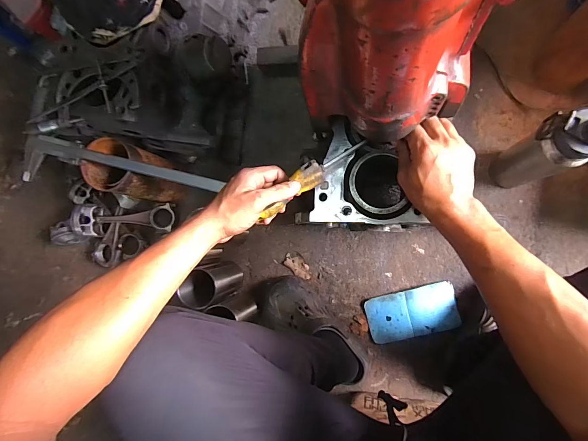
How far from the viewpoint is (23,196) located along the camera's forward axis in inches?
35.65

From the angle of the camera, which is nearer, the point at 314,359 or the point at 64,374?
the point at 64,374

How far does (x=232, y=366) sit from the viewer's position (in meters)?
0.372

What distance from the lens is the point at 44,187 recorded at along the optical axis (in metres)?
0.862

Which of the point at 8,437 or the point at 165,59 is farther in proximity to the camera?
the point at 165,59

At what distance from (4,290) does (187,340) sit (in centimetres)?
79.4

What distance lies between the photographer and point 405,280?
685 mm

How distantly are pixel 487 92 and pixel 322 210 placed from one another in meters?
0.502

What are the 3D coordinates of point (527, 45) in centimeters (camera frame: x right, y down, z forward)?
(49.7, -36.9, 65.2)

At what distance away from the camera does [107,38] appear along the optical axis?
0.543 meters

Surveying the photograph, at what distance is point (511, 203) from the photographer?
64.5 centimetres

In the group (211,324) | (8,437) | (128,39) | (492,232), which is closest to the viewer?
(8,437)

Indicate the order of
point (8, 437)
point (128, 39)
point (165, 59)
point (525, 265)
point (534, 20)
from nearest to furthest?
point (8, 437)
point (525, 265)
point (128, 39)
point (165, 59)
point (534, 20)

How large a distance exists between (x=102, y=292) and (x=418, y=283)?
0.576 metres

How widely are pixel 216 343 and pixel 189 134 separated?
1.332 feet

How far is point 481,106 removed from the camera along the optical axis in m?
0.666

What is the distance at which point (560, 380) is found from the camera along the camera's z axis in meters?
0.247

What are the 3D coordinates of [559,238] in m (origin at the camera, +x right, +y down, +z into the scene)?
(0.551, 0.039, 0.621)

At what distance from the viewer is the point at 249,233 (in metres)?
0.763

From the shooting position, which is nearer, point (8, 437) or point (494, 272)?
point (8, 437)

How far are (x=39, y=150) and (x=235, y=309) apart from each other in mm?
454

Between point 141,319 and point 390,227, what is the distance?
427 millimetres

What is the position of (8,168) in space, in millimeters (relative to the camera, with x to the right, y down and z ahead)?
(-703, -127, 899)
